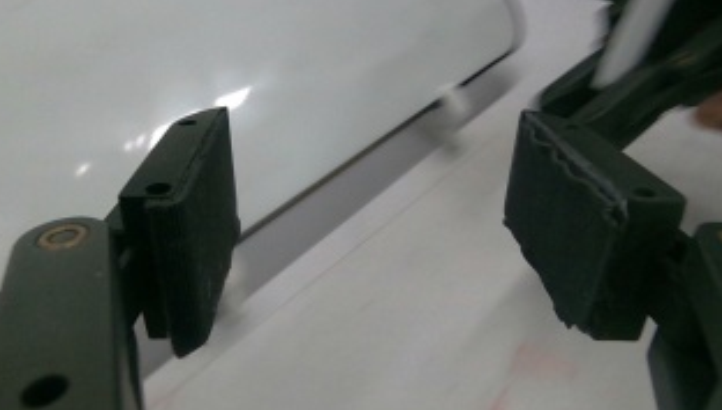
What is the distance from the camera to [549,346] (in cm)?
22.1

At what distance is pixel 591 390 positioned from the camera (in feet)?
0.684

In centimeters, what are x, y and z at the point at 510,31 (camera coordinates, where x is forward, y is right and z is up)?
(34.8, 10.3, 12.1)

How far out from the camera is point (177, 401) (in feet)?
0.609

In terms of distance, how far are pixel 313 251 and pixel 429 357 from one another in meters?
0.073

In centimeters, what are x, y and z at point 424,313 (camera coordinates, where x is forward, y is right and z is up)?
(22.5, 2.8, -4.8)

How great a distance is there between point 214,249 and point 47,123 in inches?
4.77

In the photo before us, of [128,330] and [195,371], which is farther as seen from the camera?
[195,371]

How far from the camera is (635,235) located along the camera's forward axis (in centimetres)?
7.9

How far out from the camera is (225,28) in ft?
0.724

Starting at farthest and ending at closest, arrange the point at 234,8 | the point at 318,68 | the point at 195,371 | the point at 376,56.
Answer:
the point at 376,56, the point at 318,68, the point at 234,8, the point at 195,371

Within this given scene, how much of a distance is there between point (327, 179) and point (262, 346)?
0.264 ft

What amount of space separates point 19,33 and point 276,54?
0.103 metres

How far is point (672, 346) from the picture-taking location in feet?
0.250

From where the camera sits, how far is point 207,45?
0.214 metres

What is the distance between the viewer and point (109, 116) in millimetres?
185

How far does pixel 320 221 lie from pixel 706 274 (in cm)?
19.9

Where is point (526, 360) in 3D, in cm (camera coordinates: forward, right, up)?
(21.5, 6.9, -6.5)

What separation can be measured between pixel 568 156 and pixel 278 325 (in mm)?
152

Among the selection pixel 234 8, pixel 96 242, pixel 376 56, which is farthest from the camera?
pixel 376 56

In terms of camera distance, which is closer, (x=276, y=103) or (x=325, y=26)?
(x=276, y=103)

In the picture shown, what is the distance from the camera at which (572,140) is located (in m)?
0.097

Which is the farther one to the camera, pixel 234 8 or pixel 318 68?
pixel 318 68
